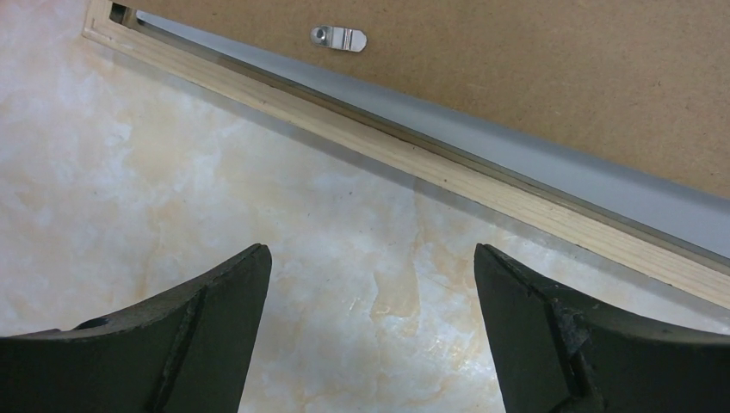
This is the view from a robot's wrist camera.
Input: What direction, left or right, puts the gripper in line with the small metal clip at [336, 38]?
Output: left
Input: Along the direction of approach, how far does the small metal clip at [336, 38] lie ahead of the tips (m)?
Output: 0.055
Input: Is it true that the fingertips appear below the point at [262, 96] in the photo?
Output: yes
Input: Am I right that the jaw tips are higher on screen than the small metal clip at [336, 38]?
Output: no
